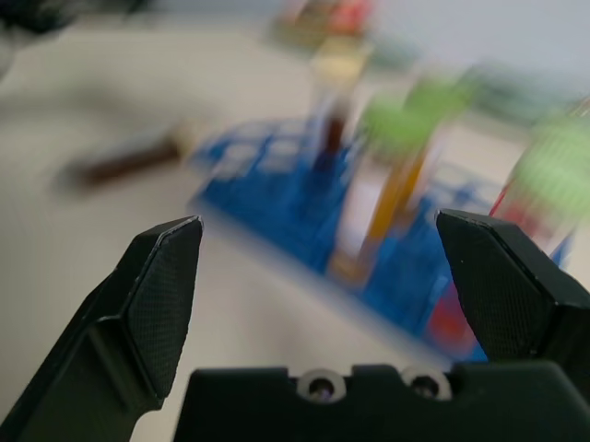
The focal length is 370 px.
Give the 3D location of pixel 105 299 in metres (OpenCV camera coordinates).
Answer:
(-0.033, 0.014, 0.063)

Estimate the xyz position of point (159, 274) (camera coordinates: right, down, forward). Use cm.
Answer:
(-2.7, 1.1, 7.3)

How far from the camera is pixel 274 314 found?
22.2 cm

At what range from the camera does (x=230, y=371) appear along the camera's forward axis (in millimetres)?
54

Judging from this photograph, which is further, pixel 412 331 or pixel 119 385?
pixel 412 331

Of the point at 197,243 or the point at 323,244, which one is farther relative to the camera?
the point at 323,244

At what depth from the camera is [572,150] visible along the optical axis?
6.76 inches

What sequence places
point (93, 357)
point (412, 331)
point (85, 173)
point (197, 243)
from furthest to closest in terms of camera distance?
1. point (85, 173)
2. point (412, 331)
3. point (197, 243)
4. point (93, 357)

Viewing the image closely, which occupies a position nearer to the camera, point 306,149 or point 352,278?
point 352,278

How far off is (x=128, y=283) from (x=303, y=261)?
19.2 centimetres

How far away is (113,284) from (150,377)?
1.9cm

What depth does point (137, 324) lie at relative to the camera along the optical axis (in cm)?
6.4

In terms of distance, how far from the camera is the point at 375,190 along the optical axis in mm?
190

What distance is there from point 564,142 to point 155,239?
19.0 centimetres

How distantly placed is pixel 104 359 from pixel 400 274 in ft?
0.667

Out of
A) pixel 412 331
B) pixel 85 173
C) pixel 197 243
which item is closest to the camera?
pixel 197 243

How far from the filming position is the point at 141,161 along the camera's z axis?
301mm

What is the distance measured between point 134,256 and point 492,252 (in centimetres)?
7.4

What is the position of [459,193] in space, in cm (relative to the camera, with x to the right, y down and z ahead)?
(14.0, -2.2, 30.4)

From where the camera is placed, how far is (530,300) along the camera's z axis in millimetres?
65

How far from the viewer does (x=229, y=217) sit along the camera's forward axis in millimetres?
278

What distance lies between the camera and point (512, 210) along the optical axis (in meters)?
0.202

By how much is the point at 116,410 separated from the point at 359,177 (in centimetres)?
15.3
